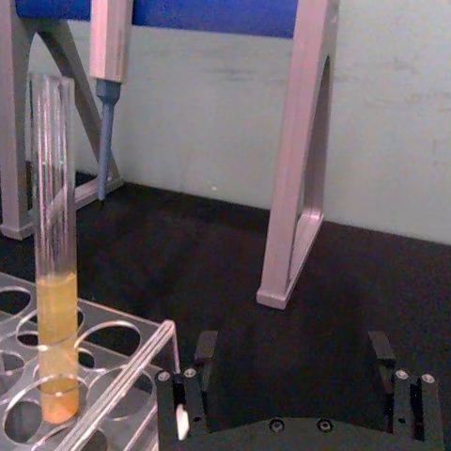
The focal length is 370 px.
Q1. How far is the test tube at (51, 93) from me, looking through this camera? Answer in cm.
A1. 15.7 cm.

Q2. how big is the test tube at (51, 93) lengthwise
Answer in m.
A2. 0.154 m.

